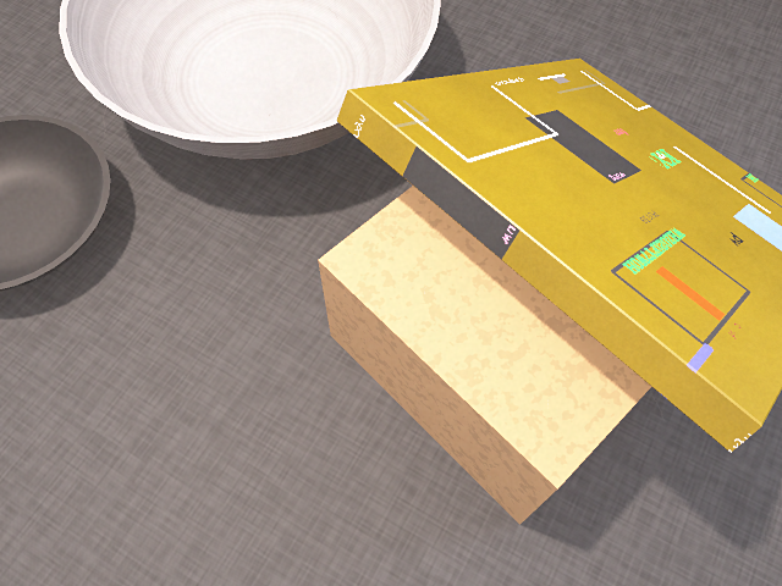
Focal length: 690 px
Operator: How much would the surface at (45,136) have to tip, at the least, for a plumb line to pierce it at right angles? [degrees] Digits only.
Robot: 56
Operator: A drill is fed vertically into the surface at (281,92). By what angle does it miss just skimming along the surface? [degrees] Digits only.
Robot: 90
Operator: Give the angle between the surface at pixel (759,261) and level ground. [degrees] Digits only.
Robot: 29
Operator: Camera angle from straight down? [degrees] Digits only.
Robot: 28
